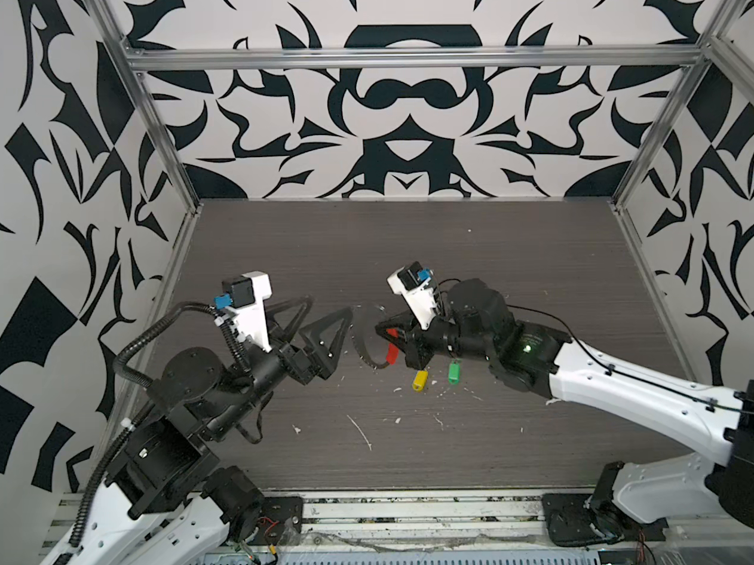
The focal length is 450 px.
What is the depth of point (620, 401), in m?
0.498
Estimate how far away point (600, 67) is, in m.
0.995
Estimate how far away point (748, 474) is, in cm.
40.9
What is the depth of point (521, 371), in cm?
55.6
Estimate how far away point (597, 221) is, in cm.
123.6
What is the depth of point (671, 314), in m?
1.064
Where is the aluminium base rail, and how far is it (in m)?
(337, 522), 0.763 m
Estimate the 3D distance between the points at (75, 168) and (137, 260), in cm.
25.8
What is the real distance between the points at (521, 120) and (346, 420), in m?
0.795
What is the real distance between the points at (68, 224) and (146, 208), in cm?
26.7
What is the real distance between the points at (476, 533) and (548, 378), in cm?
37.5
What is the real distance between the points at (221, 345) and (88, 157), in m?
0.597
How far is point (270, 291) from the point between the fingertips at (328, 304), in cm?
10.1
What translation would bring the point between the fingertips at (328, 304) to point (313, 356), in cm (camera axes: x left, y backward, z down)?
0.5, 9.3, 4.8
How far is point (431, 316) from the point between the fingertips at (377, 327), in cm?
11.1
